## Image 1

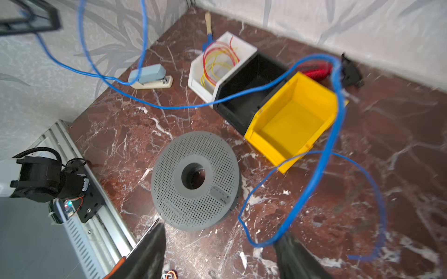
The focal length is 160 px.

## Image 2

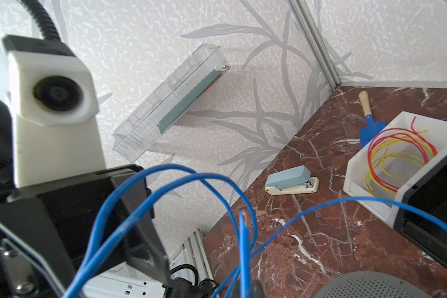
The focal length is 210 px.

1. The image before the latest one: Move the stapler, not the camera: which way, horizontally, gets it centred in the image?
right
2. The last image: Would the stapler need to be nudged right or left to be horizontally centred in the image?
left
